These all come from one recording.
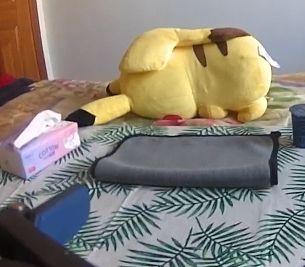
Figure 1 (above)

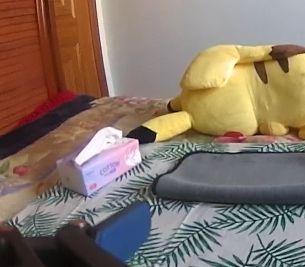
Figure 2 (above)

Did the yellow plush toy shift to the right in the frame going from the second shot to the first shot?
no
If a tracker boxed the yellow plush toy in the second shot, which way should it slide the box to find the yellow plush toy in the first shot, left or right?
left
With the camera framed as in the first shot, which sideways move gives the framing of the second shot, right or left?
left
